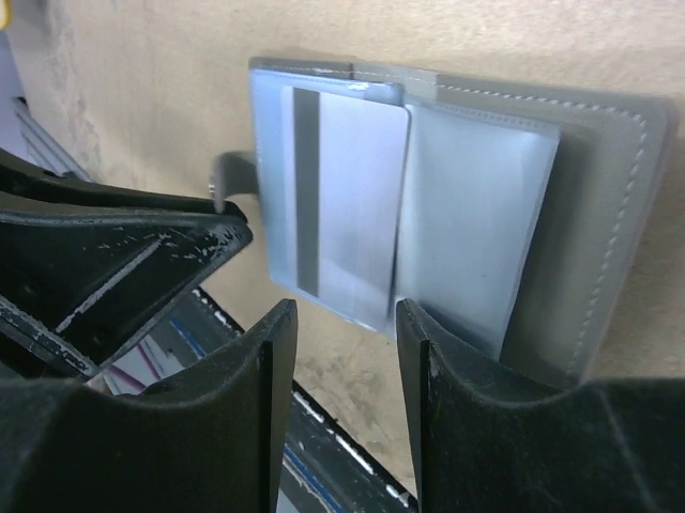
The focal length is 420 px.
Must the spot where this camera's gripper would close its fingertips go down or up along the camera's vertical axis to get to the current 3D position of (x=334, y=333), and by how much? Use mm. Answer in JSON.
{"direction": "down", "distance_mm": 20}

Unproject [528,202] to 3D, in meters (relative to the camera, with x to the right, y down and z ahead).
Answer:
(0.047, -0.016, 0.110)

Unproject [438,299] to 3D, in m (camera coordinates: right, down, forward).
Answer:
(0.030, 0.013, 0.142)

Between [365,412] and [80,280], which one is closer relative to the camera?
[80,280]

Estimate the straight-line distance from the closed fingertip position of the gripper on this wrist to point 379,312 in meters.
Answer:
0.018

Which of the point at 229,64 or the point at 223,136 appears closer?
the point at 229,64

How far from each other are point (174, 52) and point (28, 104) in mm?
443

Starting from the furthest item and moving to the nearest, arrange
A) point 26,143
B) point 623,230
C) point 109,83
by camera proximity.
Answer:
point 26,143 > point 109,83 > point 623,230

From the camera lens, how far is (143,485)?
0.148 feet

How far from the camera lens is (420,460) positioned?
9.6 centimetres

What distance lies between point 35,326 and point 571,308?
0.179 metres

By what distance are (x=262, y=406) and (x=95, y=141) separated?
39.3cm

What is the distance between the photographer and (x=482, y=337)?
0.445 feet

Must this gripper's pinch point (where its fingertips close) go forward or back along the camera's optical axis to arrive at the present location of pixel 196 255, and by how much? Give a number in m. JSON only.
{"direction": "forward", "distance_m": 0.021}

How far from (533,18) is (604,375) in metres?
0.098

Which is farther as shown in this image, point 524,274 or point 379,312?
point 379,312

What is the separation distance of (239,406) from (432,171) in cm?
8.9

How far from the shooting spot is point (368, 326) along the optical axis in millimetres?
169

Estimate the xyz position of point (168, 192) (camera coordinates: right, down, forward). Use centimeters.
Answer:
(-12.9, -5.0, 29.9)

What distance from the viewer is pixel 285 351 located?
0.374ft

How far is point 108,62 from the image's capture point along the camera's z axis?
29.9 cm

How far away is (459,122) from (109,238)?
130mm

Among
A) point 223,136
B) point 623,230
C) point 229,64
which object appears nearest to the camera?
point 623,230

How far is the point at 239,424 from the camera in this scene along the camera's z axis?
6.9 centimetres

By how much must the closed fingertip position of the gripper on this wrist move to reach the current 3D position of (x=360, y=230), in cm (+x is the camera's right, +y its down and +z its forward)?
(0.5, -2.7, 0.4)

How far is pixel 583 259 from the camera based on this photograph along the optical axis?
0.369ft

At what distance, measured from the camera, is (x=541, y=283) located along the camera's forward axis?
0.123m
